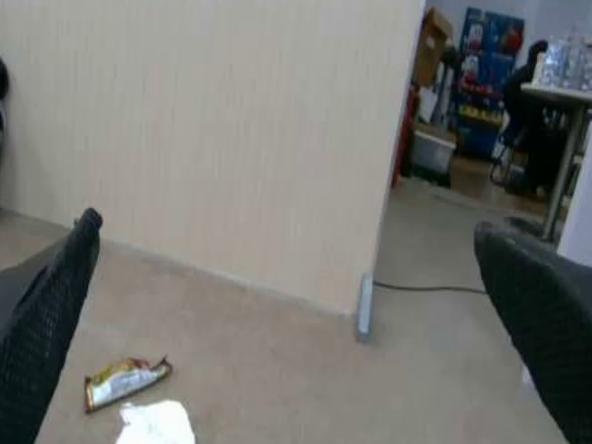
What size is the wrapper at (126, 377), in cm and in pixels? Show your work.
True size ≈ 18.2 cm
Endpoints: (85, 396), (166, 360)
Size in pixels = √((166 - 85)² + (396 - 360)²) = 89 px
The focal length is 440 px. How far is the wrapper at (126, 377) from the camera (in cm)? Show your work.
Distance = focal length × true size / size in pixels = 440 × 18.2 / 89 = 90.0 cm
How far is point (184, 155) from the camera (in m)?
1.34
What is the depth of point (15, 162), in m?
1.42
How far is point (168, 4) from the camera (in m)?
1.26
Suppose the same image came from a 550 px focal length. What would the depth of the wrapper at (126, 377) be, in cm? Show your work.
Distance = focal length × true size / size in pixels = 550 × 18.2 / 89 = 112.5 cm
